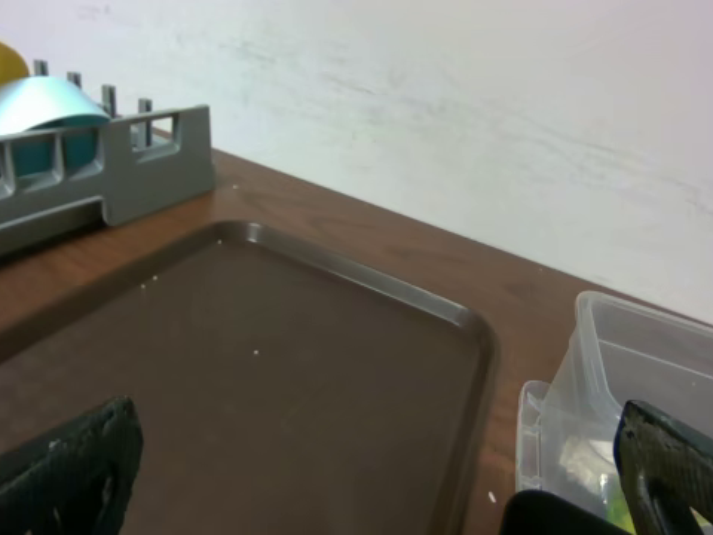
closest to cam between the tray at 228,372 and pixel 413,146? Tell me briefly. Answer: The tray at 228,372, by the look of it.
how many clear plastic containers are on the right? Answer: just one
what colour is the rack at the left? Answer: the rack is grey.
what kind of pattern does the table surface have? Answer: it has a wood grain pattern.
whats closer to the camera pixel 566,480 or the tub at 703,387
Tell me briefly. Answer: Pixel 566,480, it seems.
